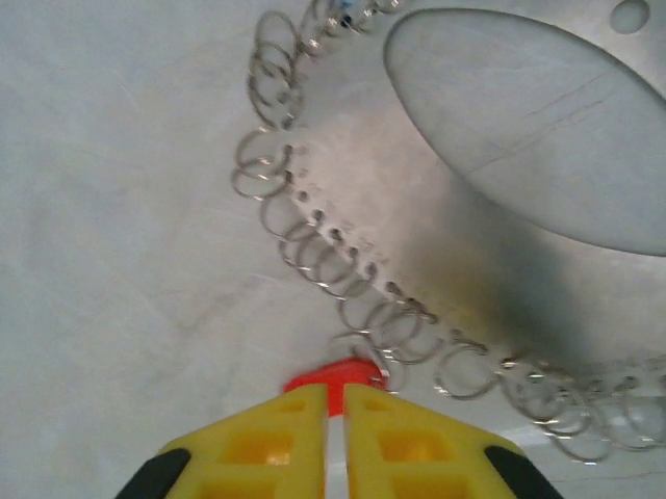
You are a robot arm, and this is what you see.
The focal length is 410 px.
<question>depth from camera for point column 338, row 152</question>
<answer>0.15 m.</answer>
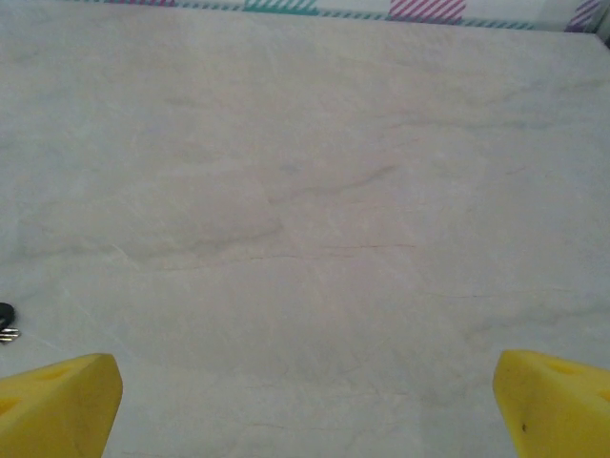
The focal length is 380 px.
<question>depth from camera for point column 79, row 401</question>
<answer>0.08 m.</answer>
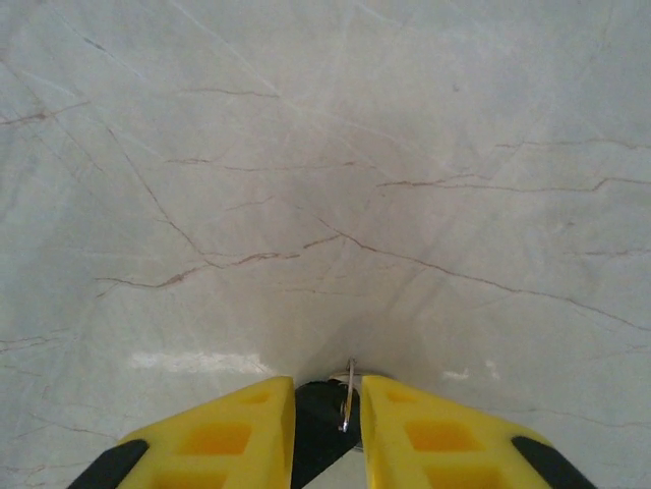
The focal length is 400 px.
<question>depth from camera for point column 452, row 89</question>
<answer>0.09 m.</answer>
